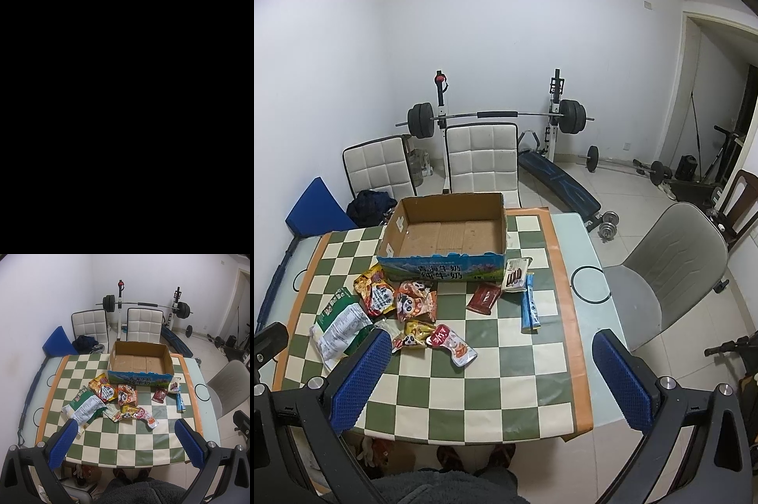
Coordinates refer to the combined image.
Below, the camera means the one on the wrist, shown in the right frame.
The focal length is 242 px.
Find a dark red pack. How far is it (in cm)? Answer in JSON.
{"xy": [486, 297], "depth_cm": 60.9}
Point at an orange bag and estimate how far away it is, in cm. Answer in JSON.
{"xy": [374, 291], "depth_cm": 58.6}
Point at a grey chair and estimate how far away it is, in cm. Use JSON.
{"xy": [673, 266], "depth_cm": 78.1}
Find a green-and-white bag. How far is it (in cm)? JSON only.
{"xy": [341, 328], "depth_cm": 47.7}
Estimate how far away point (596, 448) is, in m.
0.828
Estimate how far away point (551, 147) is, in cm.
203.0
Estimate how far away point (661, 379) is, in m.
0.066
